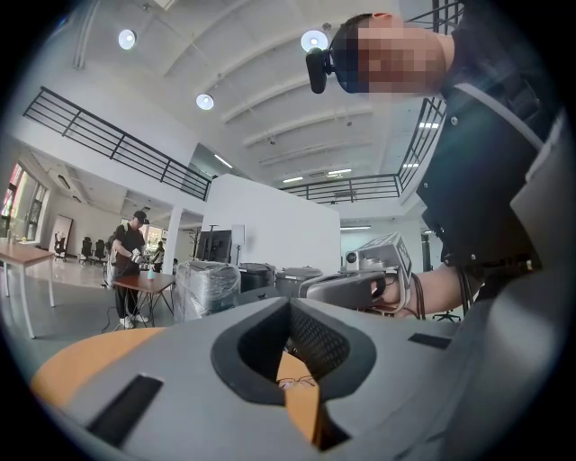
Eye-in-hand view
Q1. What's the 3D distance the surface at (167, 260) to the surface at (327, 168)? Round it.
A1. about 9.0 meters

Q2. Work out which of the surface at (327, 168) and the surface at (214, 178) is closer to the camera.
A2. the surface at (214, 178)

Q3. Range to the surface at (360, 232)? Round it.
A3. about 5.5 meters

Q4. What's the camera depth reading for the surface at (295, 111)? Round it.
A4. about 4.7 meters

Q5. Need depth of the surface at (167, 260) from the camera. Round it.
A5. about 3.4 meters

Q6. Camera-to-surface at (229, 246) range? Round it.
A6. about 3.2 meters

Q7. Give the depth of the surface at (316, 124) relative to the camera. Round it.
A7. about 5.2 meters

